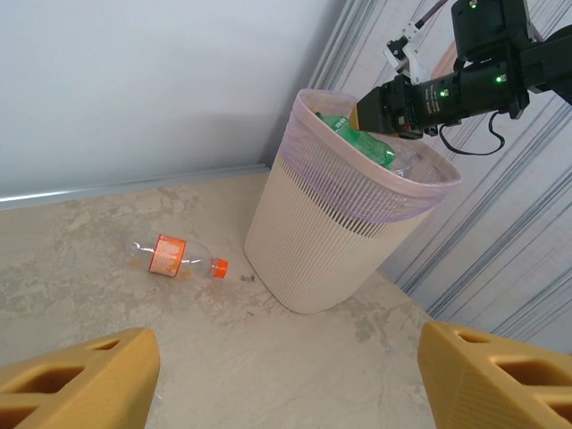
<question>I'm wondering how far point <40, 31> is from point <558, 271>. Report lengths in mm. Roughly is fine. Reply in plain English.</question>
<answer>roughly 943 millimeters</answer>
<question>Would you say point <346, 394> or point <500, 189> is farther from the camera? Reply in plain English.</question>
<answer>Point <500, 189>, it's more distant.</answer>
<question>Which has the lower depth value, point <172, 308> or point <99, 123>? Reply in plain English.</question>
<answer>Point <172, 308>.</answer>
